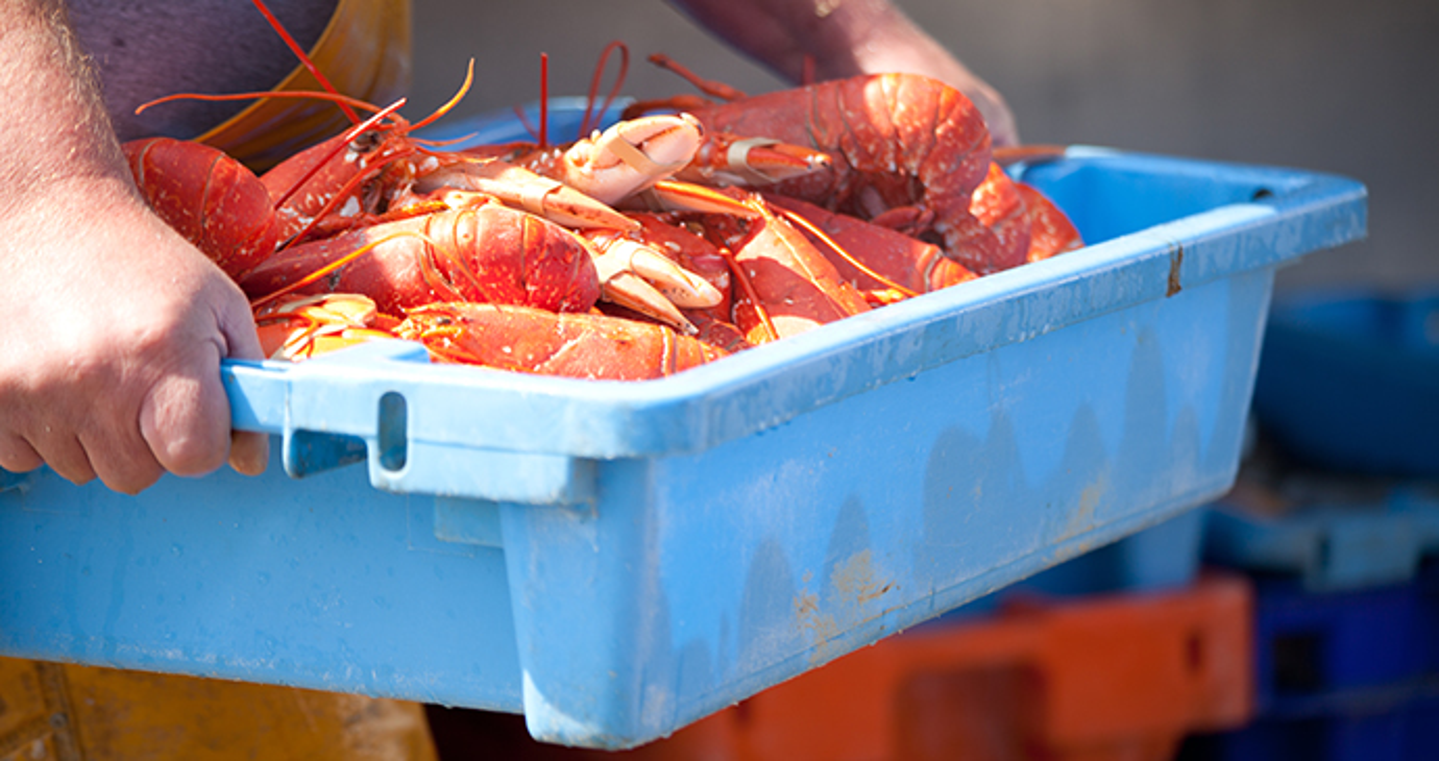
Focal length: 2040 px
Input: What's the depth to the pile of lobster?
Output: 0.842 m
Input: Judging from the image, how far is the pile of lobster at (610, 226) from the lobster antenna at (263, 94)?
Output: 0.149 m
Input: The wet lobster shell at (445, 263) — depth?
Output: 0.797 m
Input: How far away does the lobster antenna at (263, 94) sit from the point where this was shot?
Output: 0.815 m
Input: Range to the lobster tail at (207, 201)?
Output: 0.774 m
Input: Determine whether the lobster claw at (526, 192) is positioned at a distance of less than 2 m from the camera. Write 1 for yes and 0 for no.
Output: 1
